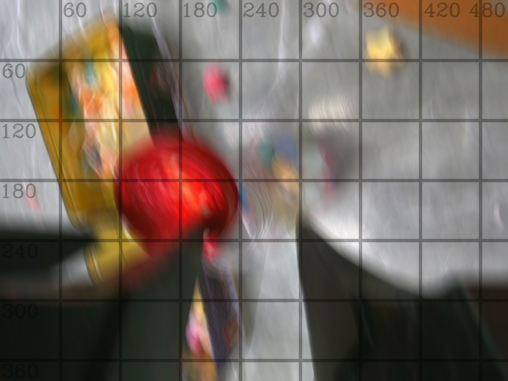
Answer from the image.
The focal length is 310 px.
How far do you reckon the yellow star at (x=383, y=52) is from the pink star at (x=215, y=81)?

approx. 142 millimetres

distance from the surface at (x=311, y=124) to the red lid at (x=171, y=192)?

approx. 149 millimetres

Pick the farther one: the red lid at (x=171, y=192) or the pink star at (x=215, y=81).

the pink star

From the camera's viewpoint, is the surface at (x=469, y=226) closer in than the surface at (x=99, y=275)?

no

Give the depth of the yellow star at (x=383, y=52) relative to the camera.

approx. 209 millimetres

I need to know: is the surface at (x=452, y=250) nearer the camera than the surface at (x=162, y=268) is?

no

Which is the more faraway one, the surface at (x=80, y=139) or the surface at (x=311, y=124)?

the surface at (x=80, y=139)

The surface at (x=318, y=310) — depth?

approx. 93 millimetres

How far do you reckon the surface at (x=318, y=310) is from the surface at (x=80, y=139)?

approx. 385 millimetres

